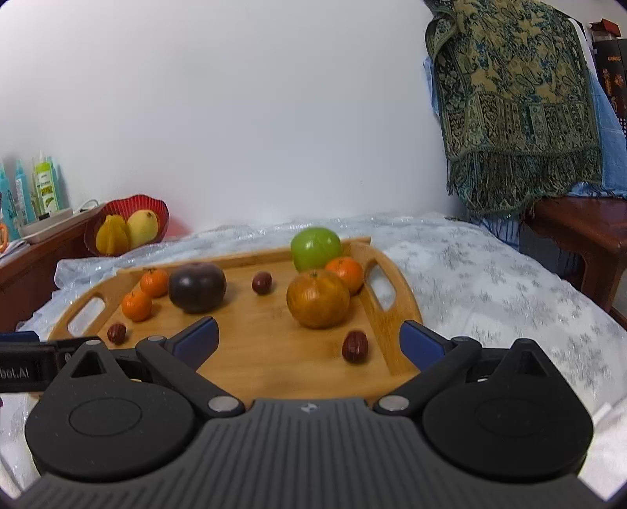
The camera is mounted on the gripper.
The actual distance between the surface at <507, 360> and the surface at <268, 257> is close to 34.0 centimeters.
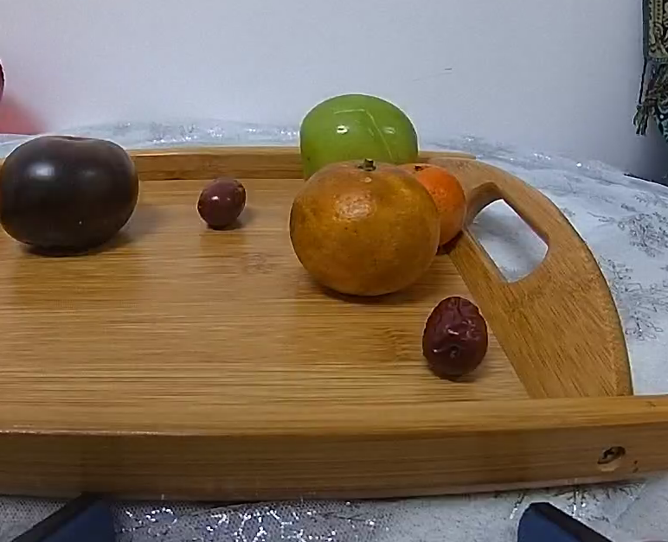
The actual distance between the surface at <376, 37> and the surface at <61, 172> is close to 50.4 centimeters.
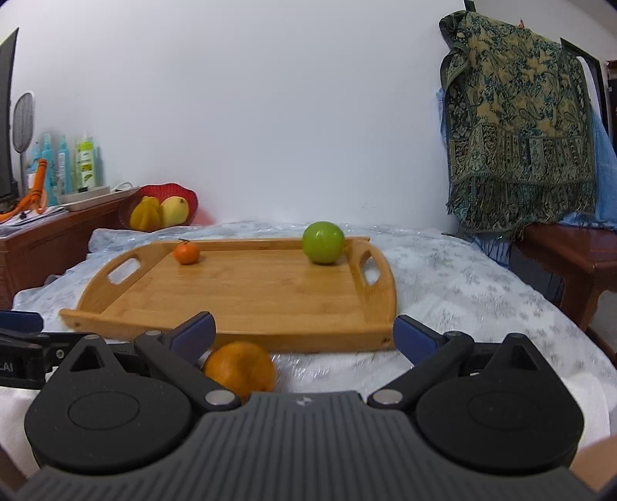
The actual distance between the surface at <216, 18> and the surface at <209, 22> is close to 2.4 centimeters.
